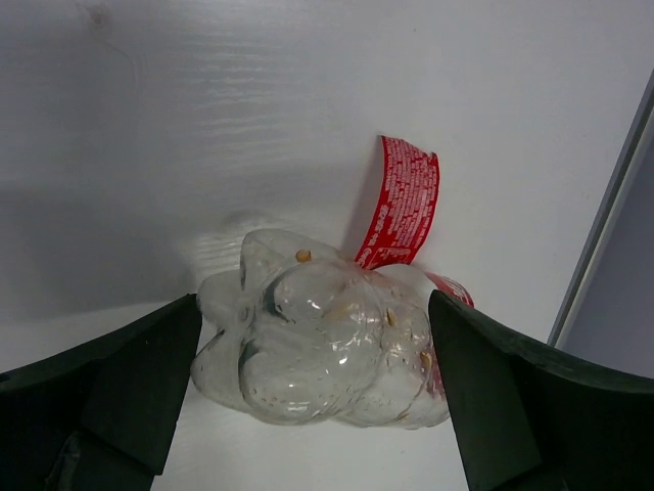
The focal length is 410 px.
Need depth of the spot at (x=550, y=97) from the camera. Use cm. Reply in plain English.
Its depth is about 19.6 cm.
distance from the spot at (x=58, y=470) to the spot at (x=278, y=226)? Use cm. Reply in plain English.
Somewhere around 11.1 cm.
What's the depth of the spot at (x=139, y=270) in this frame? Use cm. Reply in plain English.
Its depth is about 15.1 cm.
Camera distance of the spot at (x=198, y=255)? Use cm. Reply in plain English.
Its depth is about 15.8 cm.
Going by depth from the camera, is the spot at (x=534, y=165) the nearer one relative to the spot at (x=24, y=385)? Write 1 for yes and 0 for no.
0
